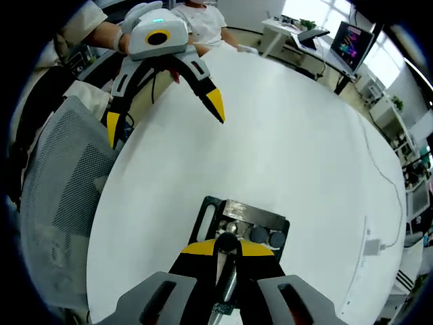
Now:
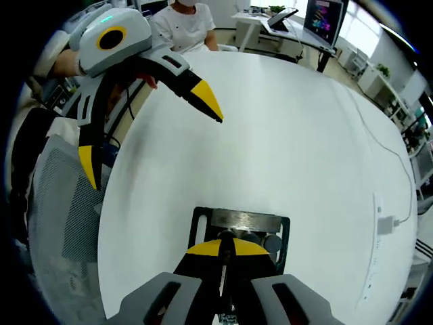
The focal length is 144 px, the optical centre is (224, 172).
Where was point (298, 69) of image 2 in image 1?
[315, 86]
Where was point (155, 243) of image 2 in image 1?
[158, 226]
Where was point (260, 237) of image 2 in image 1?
[267, 231]
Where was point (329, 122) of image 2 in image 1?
[335, 141]
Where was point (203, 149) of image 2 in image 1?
[220, 144]
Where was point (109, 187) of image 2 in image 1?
[117, 162]
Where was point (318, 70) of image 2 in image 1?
[335, 91]
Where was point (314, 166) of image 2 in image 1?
[317, 178]
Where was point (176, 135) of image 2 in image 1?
[195, 125]
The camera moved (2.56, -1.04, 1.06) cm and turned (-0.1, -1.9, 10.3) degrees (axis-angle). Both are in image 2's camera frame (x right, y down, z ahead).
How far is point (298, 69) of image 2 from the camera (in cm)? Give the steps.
Match in image 1: (315, 86)
Lens distortion: too large to triangulate
Depth ≈ 34.3 cm
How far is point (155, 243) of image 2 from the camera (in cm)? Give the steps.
Match in image 1: (158, 226)
Lens distortion: too large to triangulate
Depth ≈ 17.5 cm
